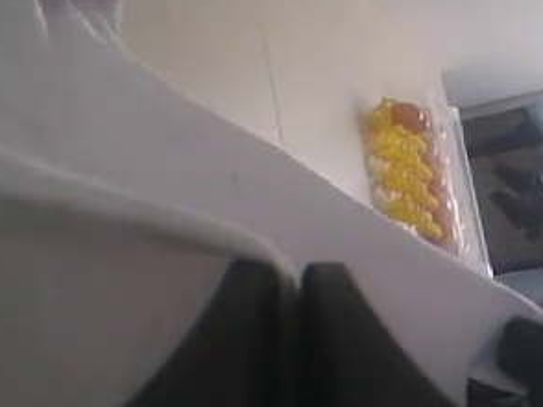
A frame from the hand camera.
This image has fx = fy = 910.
Input: Which one is deeper in the image, the surface at x=241, y=8 or the surface at x=252, y=380?
a. the surface at x=241, y=8
b. the surface at x=252, y=380
Output: a.
Input: What's the depth of the surface at x=396, y=71 in this frame?
a. 3.02 m
b. 1.60 m
Output: b.
Input: Of the two, the surface at x=338, y=98 and the surface at x=523, y=49, which one is farther back?
a. the surface at x=523, y=49
b. the surface at x=338, y=98
Output: a.
Input: Estimate the real-world distance between the surface at x=396, y=71 and the surface at x=241, y=8.
a. 0.75 m
b. 1.55 m
Output: a.
Input: For this photo, is the surface at x=529, y=80 or the surface at x=510, y=28 closer to the camera?
a. the surface at x=529, y=80
b. the surface at x=510, y=28
Output: b.
Input: I want to know how far the surface at x=523, y=49 is from the surface at x=252, y=380.
a. 2.03 m
b. 3.72 m
Output: a.
